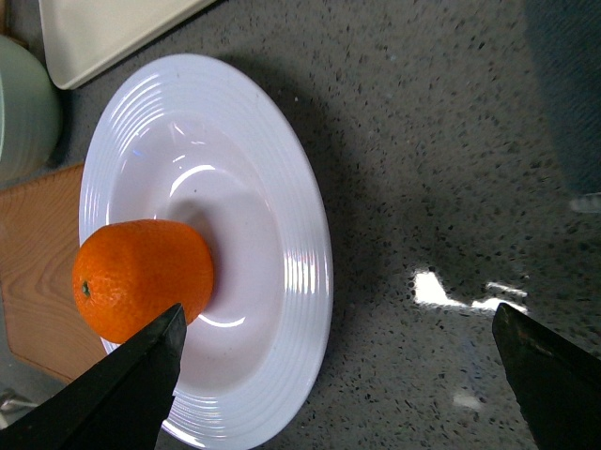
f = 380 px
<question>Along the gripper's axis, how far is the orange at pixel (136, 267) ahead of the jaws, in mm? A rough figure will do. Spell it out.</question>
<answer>seventy-six millimetres</answer>
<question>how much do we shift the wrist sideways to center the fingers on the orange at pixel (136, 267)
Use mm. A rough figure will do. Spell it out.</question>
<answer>left by ninety-one millimetres</answer>
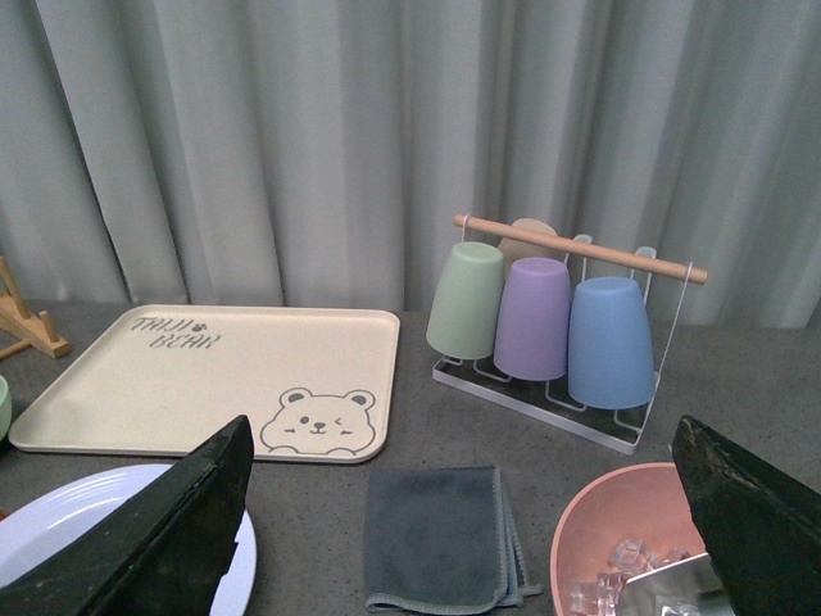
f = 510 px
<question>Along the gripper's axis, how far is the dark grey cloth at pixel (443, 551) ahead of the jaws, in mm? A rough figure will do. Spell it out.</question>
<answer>one hundred seventy-seven millimetres</answer>
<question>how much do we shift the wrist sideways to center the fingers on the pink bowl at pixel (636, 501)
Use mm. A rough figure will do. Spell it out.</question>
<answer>right by one hundred fifty-four millimetres</answer>
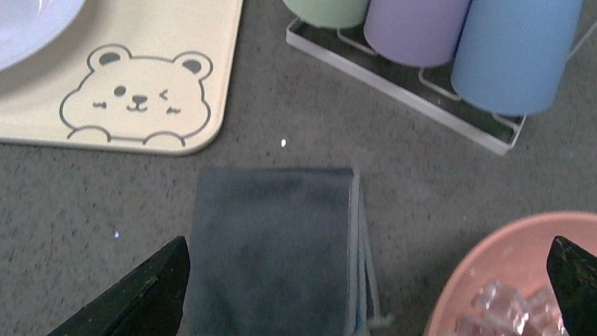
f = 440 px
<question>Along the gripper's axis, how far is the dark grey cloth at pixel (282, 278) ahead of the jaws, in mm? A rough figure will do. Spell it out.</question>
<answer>one hundred twenty-eight millimetres</answer>
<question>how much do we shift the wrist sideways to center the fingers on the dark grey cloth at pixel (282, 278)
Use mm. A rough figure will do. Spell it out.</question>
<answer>left by thirty-six millimetres</answer>
